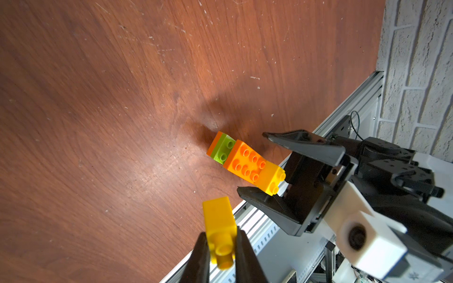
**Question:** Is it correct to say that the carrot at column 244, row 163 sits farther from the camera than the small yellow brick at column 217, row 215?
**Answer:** yes

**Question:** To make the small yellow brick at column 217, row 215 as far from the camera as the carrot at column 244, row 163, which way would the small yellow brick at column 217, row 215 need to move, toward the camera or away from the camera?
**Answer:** away from the camera

